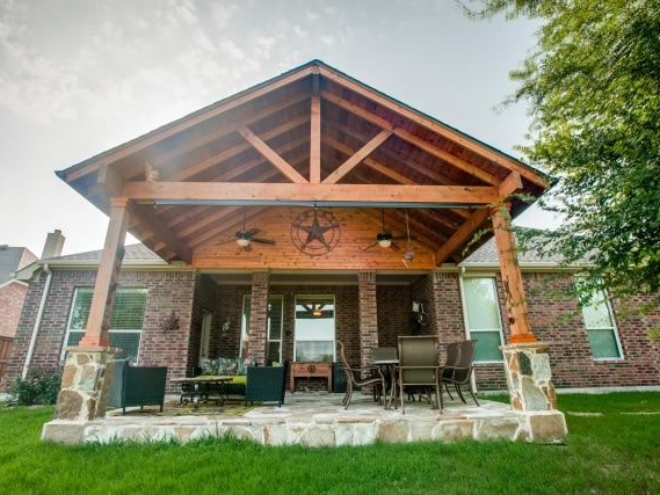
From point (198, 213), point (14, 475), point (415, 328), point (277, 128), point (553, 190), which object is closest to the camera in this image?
point (14, 475)

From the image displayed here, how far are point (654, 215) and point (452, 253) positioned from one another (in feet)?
14.3

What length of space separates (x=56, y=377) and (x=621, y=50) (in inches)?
397

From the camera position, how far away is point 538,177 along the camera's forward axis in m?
4.27

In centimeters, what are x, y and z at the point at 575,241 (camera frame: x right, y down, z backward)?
(205, -5, -290)

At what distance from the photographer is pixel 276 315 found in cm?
918

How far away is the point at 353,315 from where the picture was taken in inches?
362

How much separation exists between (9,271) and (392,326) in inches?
571

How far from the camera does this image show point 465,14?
4257 millimetres

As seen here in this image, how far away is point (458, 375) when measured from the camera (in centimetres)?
494

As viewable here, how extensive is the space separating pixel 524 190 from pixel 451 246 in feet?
7.13

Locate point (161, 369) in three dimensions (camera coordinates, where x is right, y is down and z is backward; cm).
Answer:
(-224, 162, -461)

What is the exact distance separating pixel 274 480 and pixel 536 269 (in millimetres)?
7488

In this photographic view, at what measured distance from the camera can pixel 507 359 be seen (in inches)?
167

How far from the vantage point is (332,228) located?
7.60 metres

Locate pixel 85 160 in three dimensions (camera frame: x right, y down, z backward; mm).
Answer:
(-2977, -1058, -4209)

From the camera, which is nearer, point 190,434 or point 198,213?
point 190,434

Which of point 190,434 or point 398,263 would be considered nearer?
point 190,434

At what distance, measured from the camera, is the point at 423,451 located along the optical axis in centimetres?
327

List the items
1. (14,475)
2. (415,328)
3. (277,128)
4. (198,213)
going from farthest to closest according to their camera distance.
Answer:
(415,328), (198,213), (277,128), (14,475)

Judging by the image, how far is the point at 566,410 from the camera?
5108 millimetres

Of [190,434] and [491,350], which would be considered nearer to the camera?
[190,434]

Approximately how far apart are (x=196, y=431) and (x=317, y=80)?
4602mm
